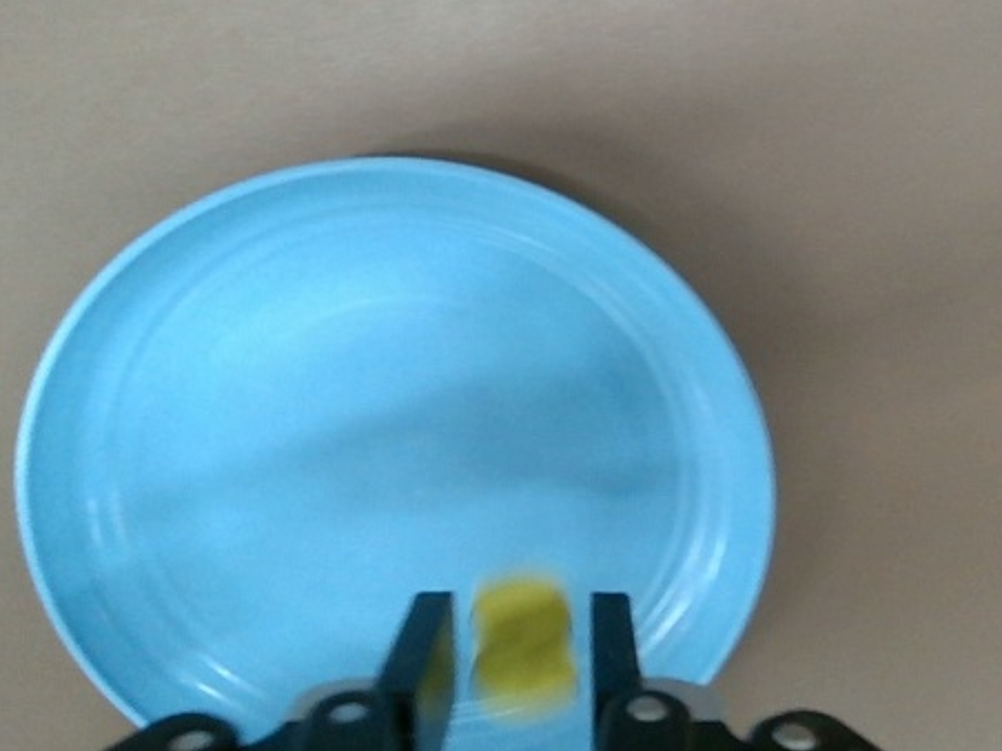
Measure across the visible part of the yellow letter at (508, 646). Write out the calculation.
Physical span ~ 2.5 cm
Edge pixels: (475, 646), (570, 646)
Span in pixels = 570 - 475 = 95 px
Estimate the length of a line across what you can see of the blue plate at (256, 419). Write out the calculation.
Physical span ~ 19.3 cm
Edge pixels: (43, 358), (760, 593)
Span in pixels = sqrt((760 - 43)**2 + (593 - 358)**2) = 755 px
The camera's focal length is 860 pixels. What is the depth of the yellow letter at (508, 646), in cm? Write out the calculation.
Distance = focal length * physical span / span in pixels = 860 * 2.5 / 95 = 22.6 cm
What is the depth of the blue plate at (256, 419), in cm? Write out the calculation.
Distance = focal length * physical span / span in pixels = 860 * 19.3 / 755 = 22.0 cm
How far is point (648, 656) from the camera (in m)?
0.25
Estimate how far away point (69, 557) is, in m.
0.23
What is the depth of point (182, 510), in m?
0.24
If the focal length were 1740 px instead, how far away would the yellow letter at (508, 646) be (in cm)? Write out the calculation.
Distance = focal length * physical span / span in pixels = 1740 * 2.5 / 95 = 45.8 cm
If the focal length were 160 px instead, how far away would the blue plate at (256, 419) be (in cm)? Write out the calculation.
Distance = focal length * physical span / span in pixels = 160 * 19.3 / 755 = 4.1 cm
